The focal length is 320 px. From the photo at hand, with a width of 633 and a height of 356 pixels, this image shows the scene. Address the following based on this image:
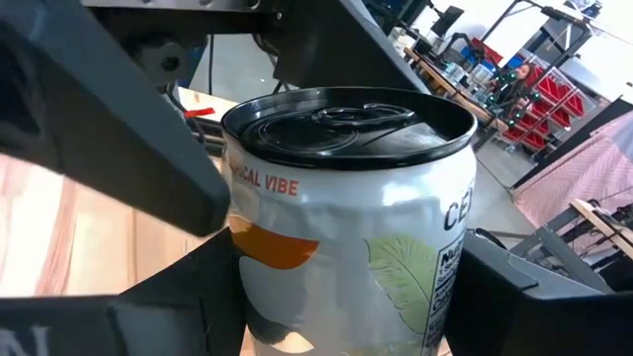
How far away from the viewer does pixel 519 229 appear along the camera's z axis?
354.9 cm

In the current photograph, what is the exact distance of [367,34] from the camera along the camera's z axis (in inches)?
4.31

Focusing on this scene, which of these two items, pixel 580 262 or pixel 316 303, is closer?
pixel 316 303

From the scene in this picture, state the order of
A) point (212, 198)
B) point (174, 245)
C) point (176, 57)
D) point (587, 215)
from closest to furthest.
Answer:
point (212, 198), point (176, 57), point (174, 245), point (587, 215)

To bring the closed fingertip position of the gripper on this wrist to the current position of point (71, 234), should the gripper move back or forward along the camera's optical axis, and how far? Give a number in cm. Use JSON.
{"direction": "forward", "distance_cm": 21.3}

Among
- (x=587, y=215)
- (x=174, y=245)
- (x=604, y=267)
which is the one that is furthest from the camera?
(x=604, y=267)

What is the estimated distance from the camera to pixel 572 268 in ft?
7.386

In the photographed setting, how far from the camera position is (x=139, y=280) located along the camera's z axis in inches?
12.80

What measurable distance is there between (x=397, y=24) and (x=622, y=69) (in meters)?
3.040

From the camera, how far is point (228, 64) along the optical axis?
2.835 metres

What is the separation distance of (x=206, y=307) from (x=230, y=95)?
2.543 m

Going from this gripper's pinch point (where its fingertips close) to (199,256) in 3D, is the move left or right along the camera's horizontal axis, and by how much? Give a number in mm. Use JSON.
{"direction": "left", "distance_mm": 37}

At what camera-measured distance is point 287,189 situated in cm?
5.7

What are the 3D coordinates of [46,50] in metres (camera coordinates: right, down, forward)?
(-0.040, -0.019, 0.048)

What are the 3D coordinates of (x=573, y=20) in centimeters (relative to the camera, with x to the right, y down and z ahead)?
(291.6, -173.3, 358.5)

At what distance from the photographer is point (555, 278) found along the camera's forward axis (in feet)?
0.210

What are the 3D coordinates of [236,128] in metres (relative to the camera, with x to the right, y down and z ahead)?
(-0.016, -0.010, 0.068)

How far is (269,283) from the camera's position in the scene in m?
0.067

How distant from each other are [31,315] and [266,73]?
10.794 feet

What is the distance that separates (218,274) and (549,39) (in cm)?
483.6

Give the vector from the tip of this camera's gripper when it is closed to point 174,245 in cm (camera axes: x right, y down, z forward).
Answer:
(-17.3, 6.5, 26.5)

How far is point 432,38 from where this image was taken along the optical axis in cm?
352.2

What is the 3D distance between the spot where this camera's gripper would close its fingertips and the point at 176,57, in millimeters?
92

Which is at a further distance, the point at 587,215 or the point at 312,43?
the point at 587,215

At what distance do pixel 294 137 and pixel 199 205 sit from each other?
0.076 ft

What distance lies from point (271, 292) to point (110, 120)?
0.044 meters

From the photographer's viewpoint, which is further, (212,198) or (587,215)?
(587,215)
